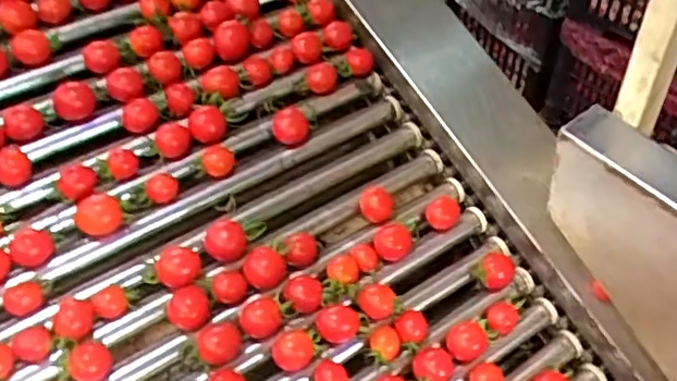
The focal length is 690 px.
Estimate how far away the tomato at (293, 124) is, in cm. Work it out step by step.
Endpoints: (290, 106), (290, 146)
Physical size ≈ 3.3 cm
Size in pixels = 146 − 106 = 40 px
Depth = focal length × physical size ÷ size in pixels = 690 × 3.3 ÷ 40 = 56.9 cm
